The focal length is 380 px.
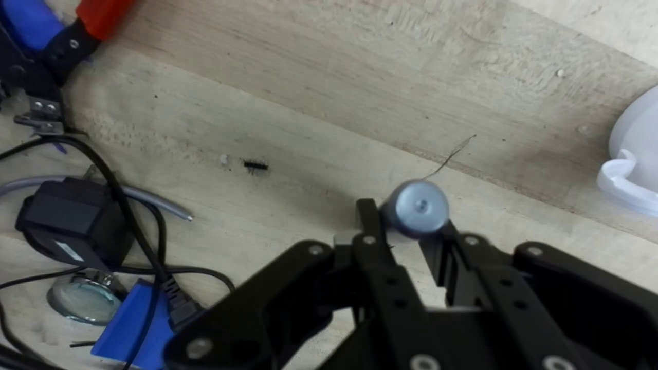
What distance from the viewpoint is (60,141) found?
22.5 centimetres

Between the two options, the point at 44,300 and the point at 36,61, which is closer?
the point at 36,61

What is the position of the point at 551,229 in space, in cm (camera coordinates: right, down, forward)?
(15.0, 3.0, 25.7)

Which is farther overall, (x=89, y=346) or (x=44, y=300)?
(x=89, y=346)

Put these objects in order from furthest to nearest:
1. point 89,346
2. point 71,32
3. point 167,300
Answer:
point 89,346 > point 167,300 > point 71,32

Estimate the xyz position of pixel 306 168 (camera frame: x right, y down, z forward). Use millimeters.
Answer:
(-16, -11, 241)

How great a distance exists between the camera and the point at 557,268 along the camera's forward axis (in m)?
0.112

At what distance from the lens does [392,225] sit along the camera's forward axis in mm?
148

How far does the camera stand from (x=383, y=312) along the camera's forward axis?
8.6 centimetres

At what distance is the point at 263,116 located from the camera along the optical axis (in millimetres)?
223

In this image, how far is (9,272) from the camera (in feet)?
1.033

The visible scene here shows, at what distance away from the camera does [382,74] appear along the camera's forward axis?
20.4cm

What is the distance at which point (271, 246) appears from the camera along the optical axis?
0.282m

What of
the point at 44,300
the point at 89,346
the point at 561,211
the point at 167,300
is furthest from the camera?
the point at 89,346

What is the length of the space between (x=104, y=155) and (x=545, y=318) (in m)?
0.257

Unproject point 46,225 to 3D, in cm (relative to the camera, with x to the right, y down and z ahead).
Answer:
(-15.9, 2.2, 21.1)

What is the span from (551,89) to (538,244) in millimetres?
119

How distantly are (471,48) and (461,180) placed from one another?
82mm

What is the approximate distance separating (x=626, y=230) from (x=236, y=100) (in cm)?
26.7

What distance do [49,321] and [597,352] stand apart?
0.427m

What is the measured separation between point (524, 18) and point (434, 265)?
131 millimetres

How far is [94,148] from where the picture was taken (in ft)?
0.793

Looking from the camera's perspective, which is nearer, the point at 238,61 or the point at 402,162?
the point at 238,61
